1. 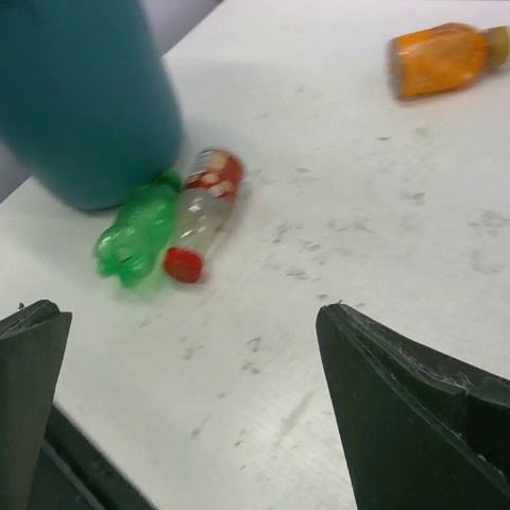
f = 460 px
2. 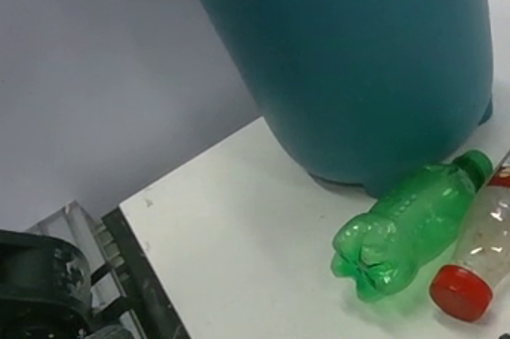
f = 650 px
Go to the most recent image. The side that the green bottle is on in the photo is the right.
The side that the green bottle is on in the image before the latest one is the left.
